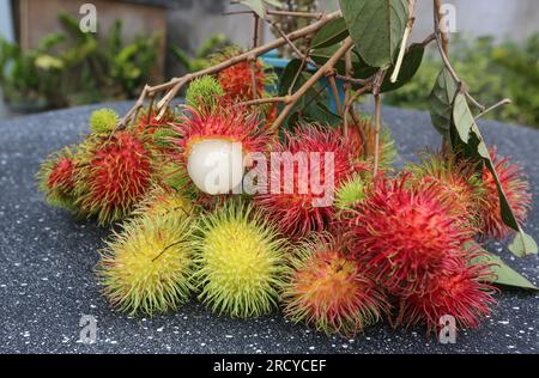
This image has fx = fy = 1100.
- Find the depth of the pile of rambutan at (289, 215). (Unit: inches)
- Roughly 23.9 inches
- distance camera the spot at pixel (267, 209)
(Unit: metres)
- Roughly 0.613 metres
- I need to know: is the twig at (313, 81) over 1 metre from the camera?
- No
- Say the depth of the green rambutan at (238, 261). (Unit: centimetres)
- Roughly 58.8 centimetres
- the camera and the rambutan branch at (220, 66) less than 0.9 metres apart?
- Yes
